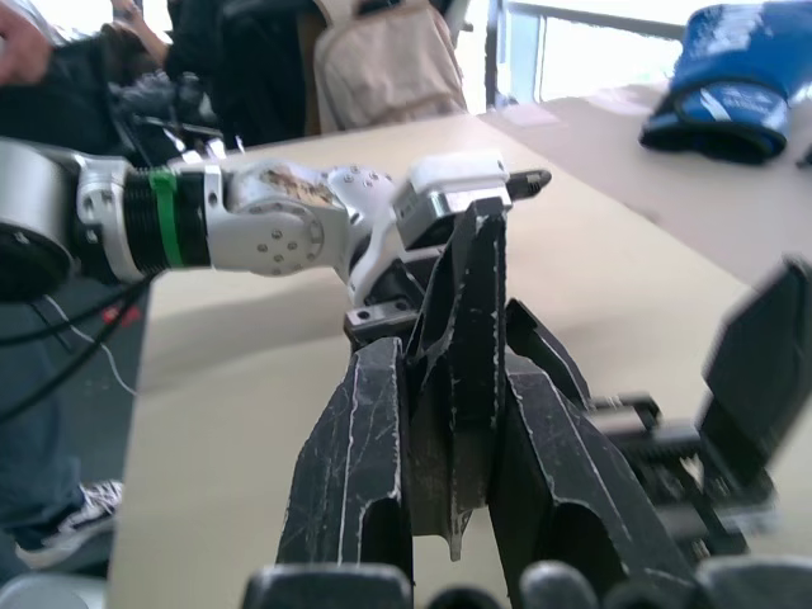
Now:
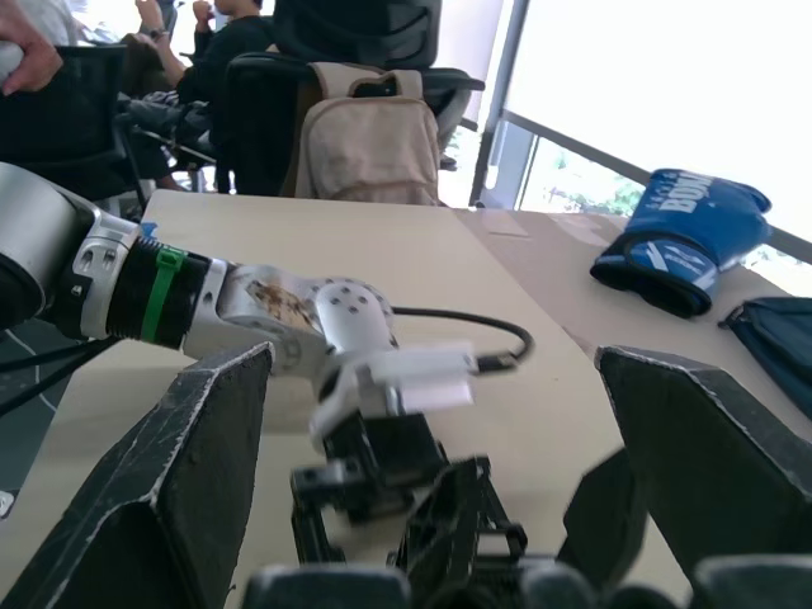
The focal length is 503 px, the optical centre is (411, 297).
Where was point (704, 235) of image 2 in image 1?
[766, 69]
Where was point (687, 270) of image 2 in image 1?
[752, 112]
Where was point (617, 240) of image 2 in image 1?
[663, 101]
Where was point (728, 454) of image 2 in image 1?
on the gripper
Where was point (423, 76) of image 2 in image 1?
out of view
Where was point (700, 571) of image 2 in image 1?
on the gripper
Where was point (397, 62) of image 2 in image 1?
out of view
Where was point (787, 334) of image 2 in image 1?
out of view
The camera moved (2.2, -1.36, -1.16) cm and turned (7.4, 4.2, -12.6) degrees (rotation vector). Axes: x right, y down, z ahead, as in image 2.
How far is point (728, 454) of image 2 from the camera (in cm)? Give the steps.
Same point in image 1: it moves with the camera, so can't triangulate
Depth by eye ≈ 6.6 cm
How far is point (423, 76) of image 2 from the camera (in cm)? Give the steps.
Same point in image 1: out of view, so can't triangulate
Depth by eye ≈ 84.9 cm
